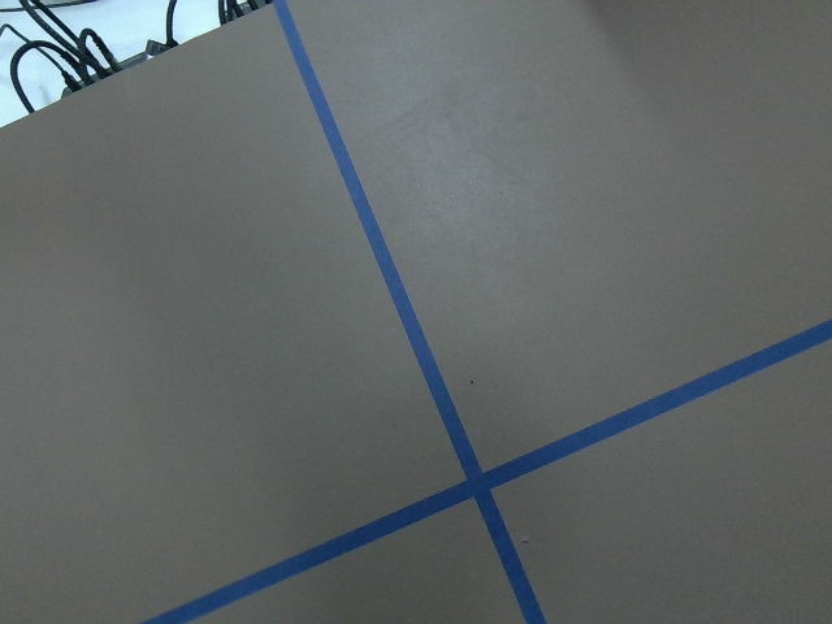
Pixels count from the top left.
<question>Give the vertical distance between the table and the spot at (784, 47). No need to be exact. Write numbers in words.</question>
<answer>Zero inches</answer>
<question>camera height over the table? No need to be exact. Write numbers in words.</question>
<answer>Fifteen inches</answer>
